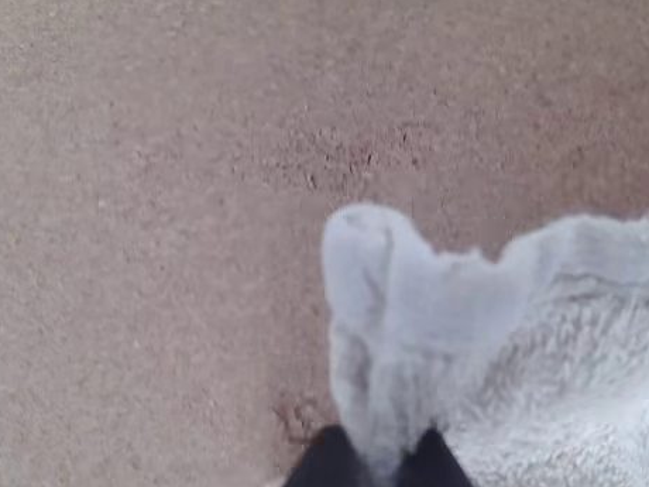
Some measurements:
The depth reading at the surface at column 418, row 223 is 20.0 cm.
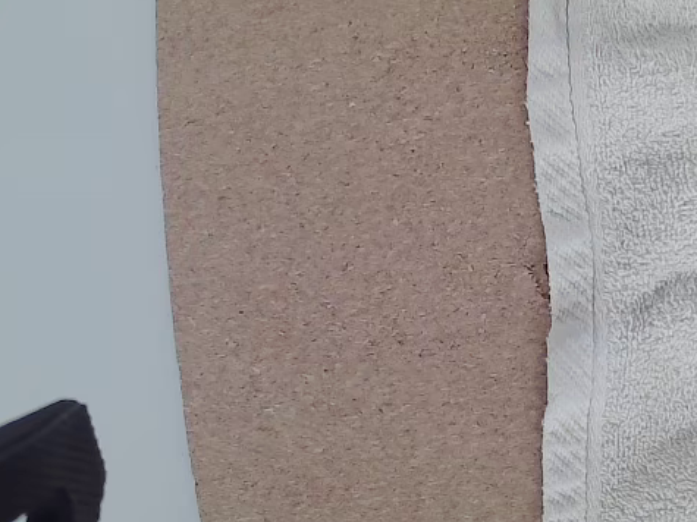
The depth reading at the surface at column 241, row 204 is 25.3 cm.
